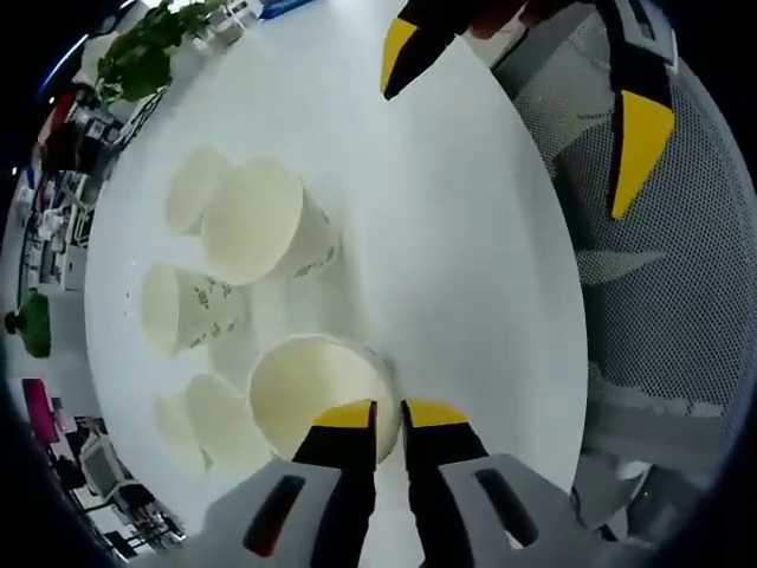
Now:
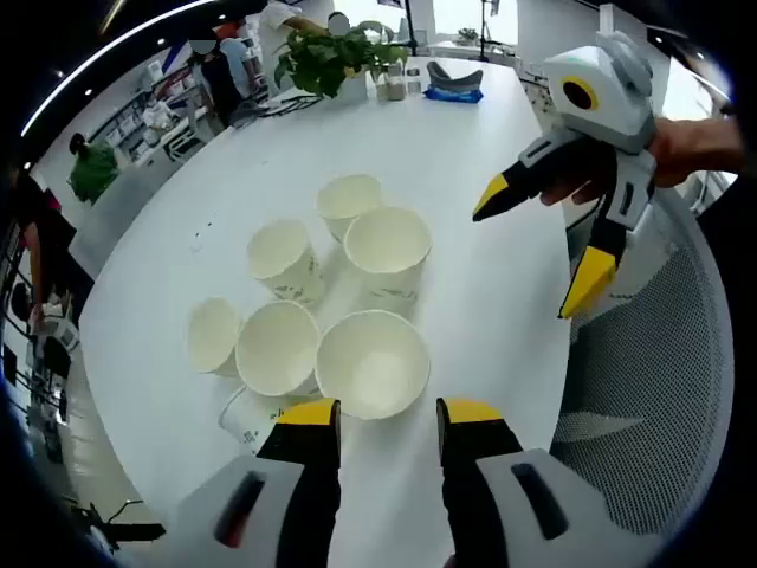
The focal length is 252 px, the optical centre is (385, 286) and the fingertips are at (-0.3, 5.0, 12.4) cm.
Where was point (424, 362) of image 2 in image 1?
[372, 365]
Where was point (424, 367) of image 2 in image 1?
[375, 369]
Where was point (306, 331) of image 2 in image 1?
[233, 403]
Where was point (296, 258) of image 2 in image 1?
[177, 312]
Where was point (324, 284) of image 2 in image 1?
[239, 294]
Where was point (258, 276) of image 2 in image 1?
[164, 351]
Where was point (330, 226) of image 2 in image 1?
[194, 237]
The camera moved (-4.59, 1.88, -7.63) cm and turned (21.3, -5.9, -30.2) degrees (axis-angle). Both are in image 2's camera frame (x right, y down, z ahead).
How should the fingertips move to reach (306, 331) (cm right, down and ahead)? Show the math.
In image 1: (233, 403)
Lens distortion: too large to triangulate
Depth by eye ~ 18.1 cm
Right of the camera ~ -5.9 cm
Down from the camera ~ 3.4 cm
Offset = (right, down, depth) - fingertips = (-5.9, 3.4, 18.1) - (-0.3, 5.0, 12.4) = (-5.6, -1.6, 5.7) cm
Would the fingertips close on that exact spot? no
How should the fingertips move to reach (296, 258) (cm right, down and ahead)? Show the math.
In image 1: (177, 312)
Lens distortion: too large to triangulate
Depth by eye ~ 21.2 cm
Right of the camera ~ -7.9 cm
Down from the camera ~ -2.5 cm
Offset = (right, down, depth) - fingertips = (-7.9, -2.5, 21.2) - (-0.3, 5.0, 12.4) = (-7.6, -7.5, 8.8) cm
Would the fingertips close on that exact spot? no
